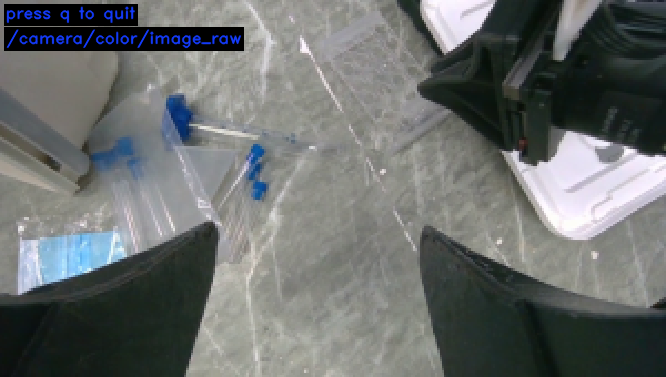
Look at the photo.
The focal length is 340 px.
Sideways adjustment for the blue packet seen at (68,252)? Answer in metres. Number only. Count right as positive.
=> -0.244
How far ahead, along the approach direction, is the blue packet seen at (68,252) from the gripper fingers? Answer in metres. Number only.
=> 0.071
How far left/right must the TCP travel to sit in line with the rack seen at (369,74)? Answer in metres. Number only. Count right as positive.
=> 0.045
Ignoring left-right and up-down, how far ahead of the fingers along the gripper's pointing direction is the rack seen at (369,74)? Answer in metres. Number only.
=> 0.256
